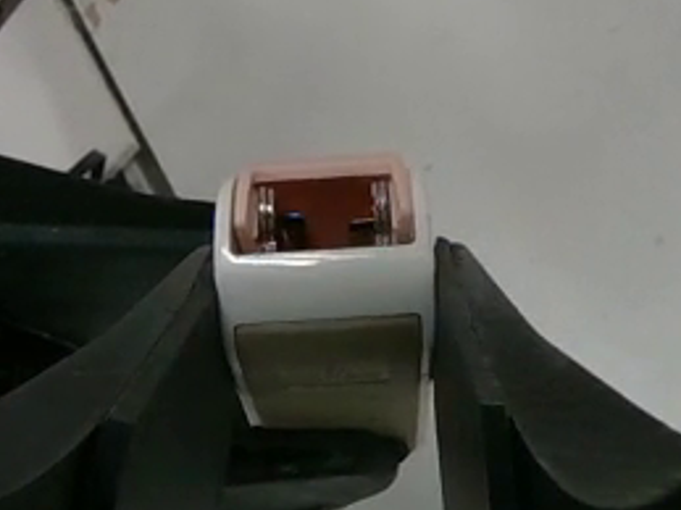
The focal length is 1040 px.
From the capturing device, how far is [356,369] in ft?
0.481

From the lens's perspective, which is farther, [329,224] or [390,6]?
[390,6]

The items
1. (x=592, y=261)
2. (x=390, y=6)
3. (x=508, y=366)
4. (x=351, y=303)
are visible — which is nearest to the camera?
(x=508, y=366)

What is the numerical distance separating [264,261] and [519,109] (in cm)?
31.5

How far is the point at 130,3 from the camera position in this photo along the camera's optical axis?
0.626 meters

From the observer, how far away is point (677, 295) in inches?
14.59

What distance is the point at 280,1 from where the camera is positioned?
0.543 meters

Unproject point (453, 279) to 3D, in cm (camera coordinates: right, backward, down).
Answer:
(1.4, -12.5, 0.3)

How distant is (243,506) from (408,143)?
31.5 cm

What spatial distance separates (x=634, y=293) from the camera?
38.1cm

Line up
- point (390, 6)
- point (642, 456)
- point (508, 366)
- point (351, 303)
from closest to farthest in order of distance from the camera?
point (642, 456)
point (508, 366)
point (351, 303)
point (390, 6)

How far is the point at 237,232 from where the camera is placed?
0.139 meters

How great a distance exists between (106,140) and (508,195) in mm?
269

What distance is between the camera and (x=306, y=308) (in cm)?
13.6

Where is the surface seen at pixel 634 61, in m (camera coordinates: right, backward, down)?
(0.117, -0.404, -0.077)

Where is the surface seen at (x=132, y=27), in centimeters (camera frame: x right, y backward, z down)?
(-12.5, -61.7, -13.7)

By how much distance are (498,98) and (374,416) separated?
0.995 ft

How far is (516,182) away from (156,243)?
0.896 feet

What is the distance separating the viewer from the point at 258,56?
1.777 feet

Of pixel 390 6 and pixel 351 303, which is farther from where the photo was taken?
pixel 390 6

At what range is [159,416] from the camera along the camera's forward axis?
10.2cm

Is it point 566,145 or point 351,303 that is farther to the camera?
point 566,145

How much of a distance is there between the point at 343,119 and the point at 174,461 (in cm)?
39.1
